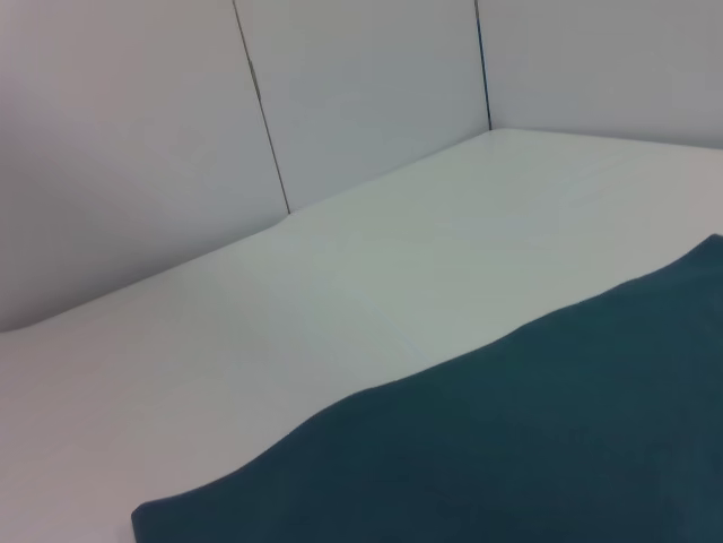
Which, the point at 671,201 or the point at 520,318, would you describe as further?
the point at 671,201

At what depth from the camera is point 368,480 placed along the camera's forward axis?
41.3 cm

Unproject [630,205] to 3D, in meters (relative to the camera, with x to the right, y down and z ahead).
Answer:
(0.287, -0.073, 0.719)

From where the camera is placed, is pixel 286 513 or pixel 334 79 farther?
pixel 334 79

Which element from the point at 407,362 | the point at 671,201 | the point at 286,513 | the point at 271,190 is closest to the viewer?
the point at 286,513

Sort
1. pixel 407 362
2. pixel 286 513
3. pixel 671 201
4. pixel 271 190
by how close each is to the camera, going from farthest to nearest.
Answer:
pixel 271 190 > pixel 671 201 > pixel 407 362 > pixel 286 513

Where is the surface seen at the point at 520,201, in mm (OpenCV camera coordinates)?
(191, -84, 790)

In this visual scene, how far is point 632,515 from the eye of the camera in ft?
1.16

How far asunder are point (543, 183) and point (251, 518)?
0.57 m

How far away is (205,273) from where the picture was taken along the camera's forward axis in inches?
30.97

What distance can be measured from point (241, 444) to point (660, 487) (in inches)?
10.45

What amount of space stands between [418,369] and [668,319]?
185 mm

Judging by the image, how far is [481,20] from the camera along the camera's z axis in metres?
1.03

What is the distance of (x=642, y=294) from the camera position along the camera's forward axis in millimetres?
543

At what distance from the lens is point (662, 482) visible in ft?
1.22

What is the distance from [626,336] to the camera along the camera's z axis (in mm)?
500

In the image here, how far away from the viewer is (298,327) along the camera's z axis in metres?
0.62

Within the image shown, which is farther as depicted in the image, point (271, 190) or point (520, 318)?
point (271, 190)

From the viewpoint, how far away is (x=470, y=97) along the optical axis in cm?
105.5

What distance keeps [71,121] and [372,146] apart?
40.0 cm

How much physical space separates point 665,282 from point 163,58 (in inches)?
22.34

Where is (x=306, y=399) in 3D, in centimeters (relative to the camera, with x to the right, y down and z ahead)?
(-3.5, 9.3, 51.3)

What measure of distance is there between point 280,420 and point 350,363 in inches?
3.11
